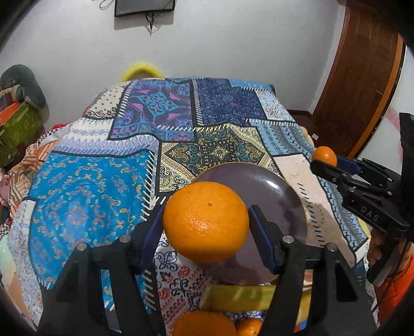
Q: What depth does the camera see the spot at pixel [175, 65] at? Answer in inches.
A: The depth is 39.6 inches.
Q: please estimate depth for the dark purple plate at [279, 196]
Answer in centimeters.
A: 24.6 centimeters.
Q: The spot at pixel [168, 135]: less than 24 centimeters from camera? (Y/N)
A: N.
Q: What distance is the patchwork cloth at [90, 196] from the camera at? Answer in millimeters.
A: It's 190 millimeters away.
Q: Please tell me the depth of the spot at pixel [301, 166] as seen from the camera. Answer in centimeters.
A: About 31.5 centimeters from the camera.
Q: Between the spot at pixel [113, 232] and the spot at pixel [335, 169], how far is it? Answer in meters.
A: Roughly 0.284 meters.
